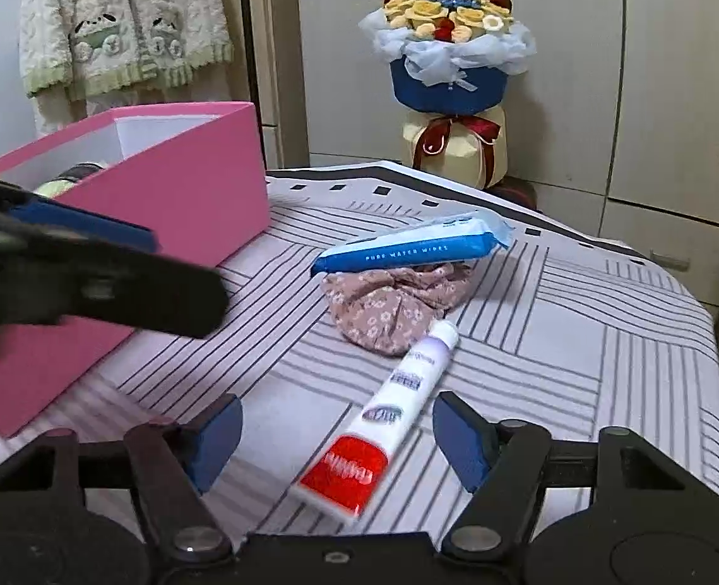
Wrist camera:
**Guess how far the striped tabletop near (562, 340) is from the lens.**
approx. 281 millimeters

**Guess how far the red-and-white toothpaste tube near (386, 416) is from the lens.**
approx. 223 millimeters

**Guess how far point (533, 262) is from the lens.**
approx. 362 millimeters

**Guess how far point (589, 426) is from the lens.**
approx. 224 millimeters

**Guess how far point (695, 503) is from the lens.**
approx. 55 millimeters

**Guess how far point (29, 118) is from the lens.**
approx. 1261 millimeters

